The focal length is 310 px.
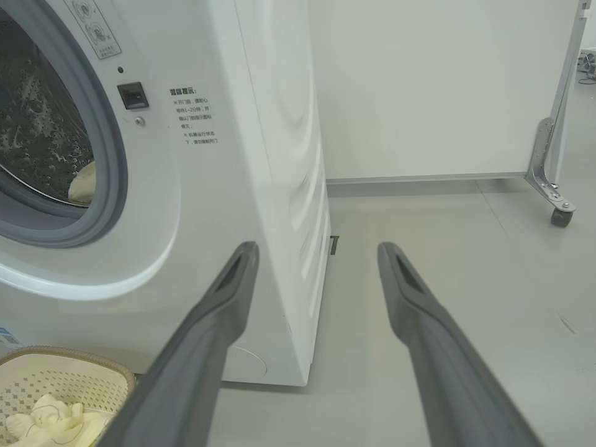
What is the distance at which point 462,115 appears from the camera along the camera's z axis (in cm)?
86.0

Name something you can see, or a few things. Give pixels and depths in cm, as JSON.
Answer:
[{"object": "white wheeled partition", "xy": [436, 93], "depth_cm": 84.2}]

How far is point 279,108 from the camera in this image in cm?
38.8

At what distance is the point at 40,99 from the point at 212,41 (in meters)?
0.55

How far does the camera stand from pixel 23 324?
50.1cm

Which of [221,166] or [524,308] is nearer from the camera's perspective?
[221,166]

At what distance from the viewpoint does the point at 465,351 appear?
68 millimetres

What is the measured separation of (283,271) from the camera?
0.37 meters

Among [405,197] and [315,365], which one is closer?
[315,365]

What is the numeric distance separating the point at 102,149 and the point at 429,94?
0.82 metres

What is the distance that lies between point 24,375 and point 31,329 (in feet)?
0.24

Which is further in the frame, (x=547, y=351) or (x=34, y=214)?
(x=547, y=351)

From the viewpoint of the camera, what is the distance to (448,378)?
0.201ft

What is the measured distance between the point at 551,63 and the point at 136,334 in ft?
3.61

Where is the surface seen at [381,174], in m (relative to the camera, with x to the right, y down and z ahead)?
(0.266, -0.158, 0.986)

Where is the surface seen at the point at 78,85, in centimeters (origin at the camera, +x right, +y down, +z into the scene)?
(-20.0, -12.5, 28.6)

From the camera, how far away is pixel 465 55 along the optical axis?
78.8cm

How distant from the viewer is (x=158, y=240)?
36.2cm
